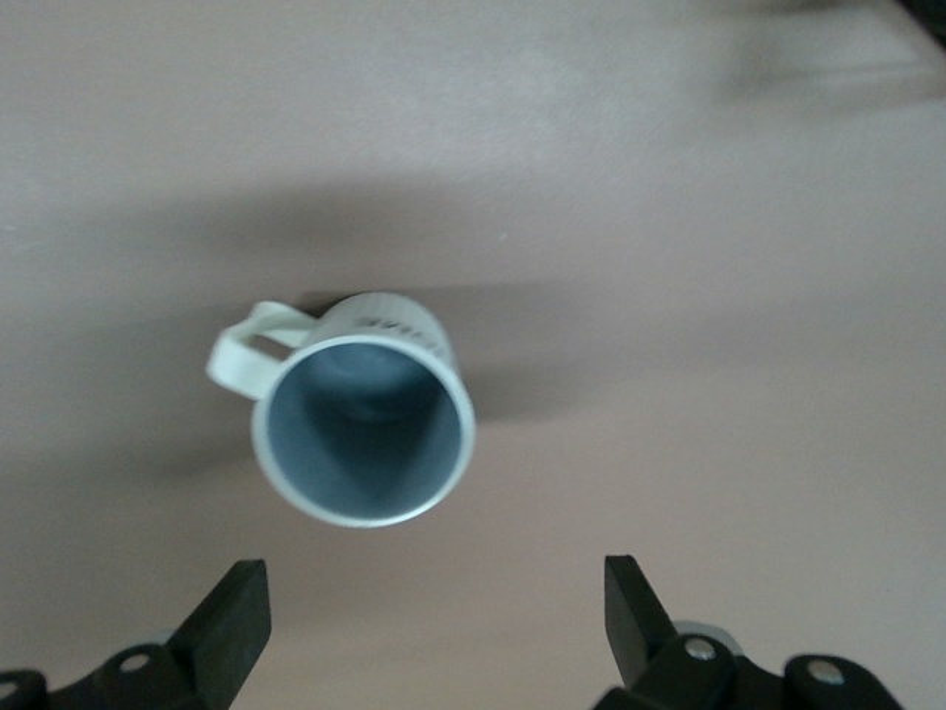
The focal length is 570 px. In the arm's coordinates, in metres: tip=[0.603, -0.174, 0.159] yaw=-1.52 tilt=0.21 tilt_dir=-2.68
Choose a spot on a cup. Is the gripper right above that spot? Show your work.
Cup: pixel (362, 417)
Going straight down, the gripper lands at: (429, 388)
Error right in the image ≈ -0.036 m
Error up in the image ≈ -0.016 m
Image right, in the arm's axes = (cos(yaw), sin(yaw)) = (cos(-1.52), sin(-1.52)) = (0.051, -0.999)
Image up, in the arm's axes = (-sin(yaw), cos(yaw)) = (0.999, 0.051)
Move = error right × image right + error up × image up = -0.036 × (0.051, -0.999) + (-0.016) × (0.999, 0.051) = (-0.018, 0.035) m
Goal = tip + move = (0.603, -0.174) + (-0.018, 0.035) = (0.585, -0.139) m
Length of the move = √((-0.018)² + 0.035²) = 0.039 m
Lined up (within 0.02 m)? 0.039 ≥ 0.02, so no
